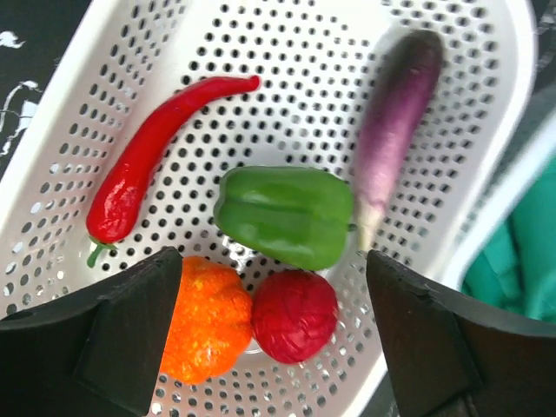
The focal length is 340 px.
what depth is the orange round fruit located at x=208, y=317 at
Roughly is fine. Reply in plain English. Around 21cm.
For this image, determine the depth of the purple eggplant located at x=395, y=113. Roughly is fine. Reply in plain English. 25cm, roughly.
how far is the orange round fruit located at x=208, y=317 from the white perforated basket located at x=519, y=61 in real life
Roughly is fine. Reply in plain English. That's roughly 26cm.
How far is pixel x=307, y=279 from me, looking through this camera? Roughly is fine. Reply in plain English. 24cm, roughly.
I want to know how far the red chili located at x=146, y=158 is from the purple eggplant located at x=395, y=113. Roughly is fine. Reply in plain English. ~18cm
Compare the depth of pixel x=109, y=271 and the green pepper located at x=282, y=215. Which is farther? Reply in plain English. Farther: pixel x=109, y=271
For this image, is the white perforated basket located at x=519, y=61 less than 10cm away from the camera? nope
nearer the camera? the red round fruit located at x=295, y=314 or pixel x=361, y=128
Reply in plain English. the red round fruit located at x=295, y=314
